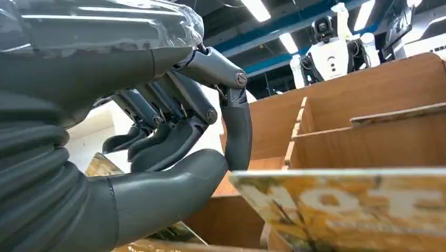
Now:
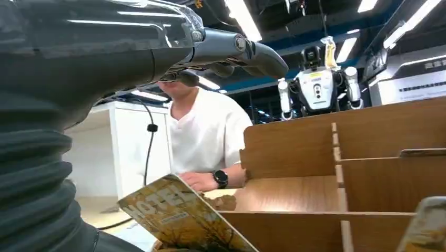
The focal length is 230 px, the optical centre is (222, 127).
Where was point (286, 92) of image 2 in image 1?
[299, 69]
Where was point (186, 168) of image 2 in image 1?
hidden
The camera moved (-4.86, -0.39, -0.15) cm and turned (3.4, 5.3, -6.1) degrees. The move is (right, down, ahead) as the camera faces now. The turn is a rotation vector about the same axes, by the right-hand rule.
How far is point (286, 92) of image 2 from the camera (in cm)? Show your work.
Match in image 1: (299, 69)
Lens distortion: small
Without the rotation = (299, 69) rotated by (-3.4, -5.3, 6.1) degrees = (280, 92)
Shift in x = 280 - 286 = -6 px, too small to triangulate
Depth: about 195.3 cm
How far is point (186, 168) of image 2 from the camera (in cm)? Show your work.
Match in image 1: hidden, so can't triangulate
Depth: about 88.9 cm
